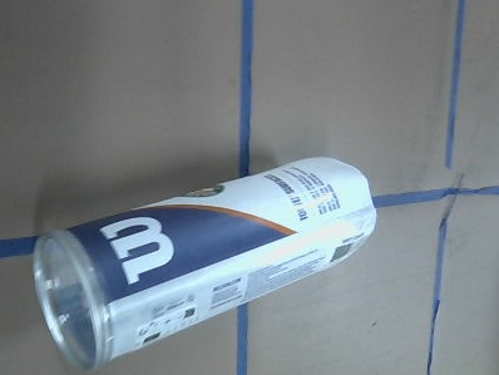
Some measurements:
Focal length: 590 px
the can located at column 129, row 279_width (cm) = 6.9
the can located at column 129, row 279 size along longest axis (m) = 0.217
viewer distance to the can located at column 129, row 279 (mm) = 285
